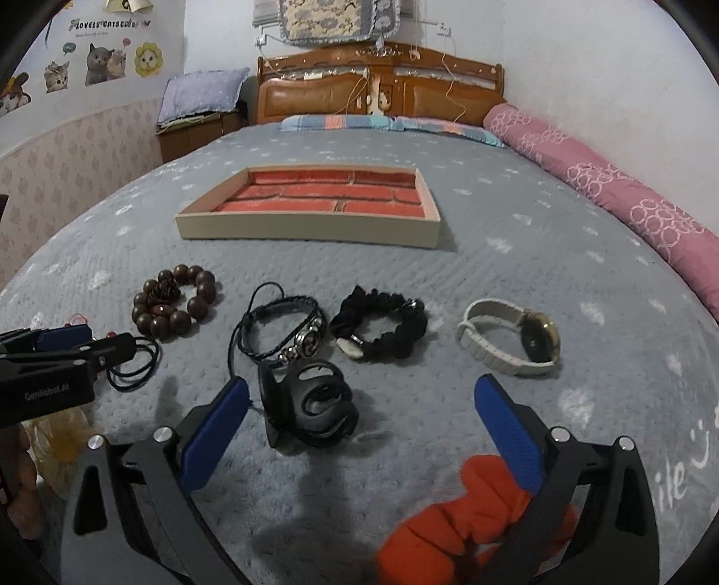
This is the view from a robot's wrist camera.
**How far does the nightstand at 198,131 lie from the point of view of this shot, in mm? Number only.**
1403

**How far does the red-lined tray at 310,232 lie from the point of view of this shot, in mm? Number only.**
303

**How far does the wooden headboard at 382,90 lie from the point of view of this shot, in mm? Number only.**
1495

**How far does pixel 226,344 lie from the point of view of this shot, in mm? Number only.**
189

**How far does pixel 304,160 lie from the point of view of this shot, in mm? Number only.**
661

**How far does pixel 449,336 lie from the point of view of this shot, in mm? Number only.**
204

